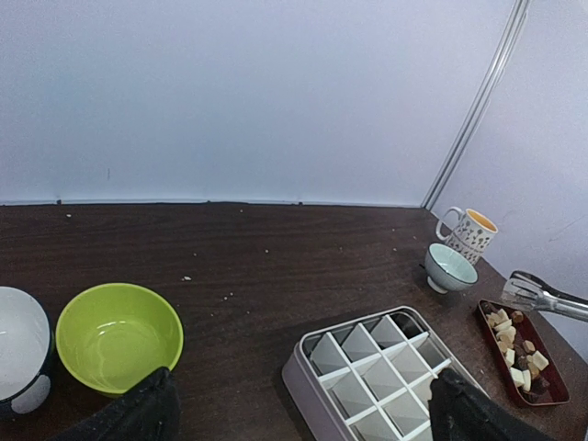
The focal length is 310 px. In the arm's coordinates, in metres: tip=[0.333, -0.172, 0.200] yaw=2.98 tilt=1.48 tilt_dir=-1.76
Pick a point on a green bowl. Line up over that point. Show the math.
Green bowl: pixel (119, 335)
Spot straight below the gripper: below the picture
Gap right in the picture ≈ -0.134 m
Gap up in the picture ≈ 0.113 m
Picture right, in the arm's axes = (cos(yaw), sin(yaw)) = (cos(2.98), sin(2.98)) = (-0.987, 0.161)
Picture up, in the arm's axes = (-sin(yaw), cos(yaw)) = (-0.161, -0.987)
Move = gap right * picture right + gap up * picture up = -0.134 * (-0.987, 0.161) + 0.113 * (-0.161, -0.987) = (0.114, -0.133) m
New position = tip + move = (0.333, -0.172) + (0.114, -0.133) = (0.447, -0.305) m
Length of the move = sqrt(0.114^2 + (-0.133)^2) = 0.175 m
Lined up to begin with (within 0.02 m)? 0.175 >= 0.02, so no
